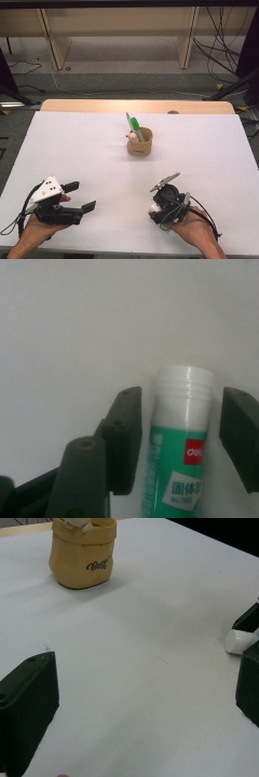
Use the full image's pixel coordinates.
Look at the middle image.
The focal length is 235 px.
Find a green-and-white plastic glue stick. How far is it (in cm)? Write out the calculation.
Location: (180, 458)
Edges: (149, 440), (204, 446)
Span in the image = sqrt((204 - 149)^2 + (446 - 440)^2) = 55 px
Physical span: about 2.2 cm
Distance from the camera = focal length * physical span / span in the image = 235 * 2.2 / 55 = 9.4 cm
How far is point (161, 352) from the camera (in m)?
0.12
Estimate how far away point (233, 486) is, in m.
0.11
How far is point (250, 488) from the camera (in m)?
0.07
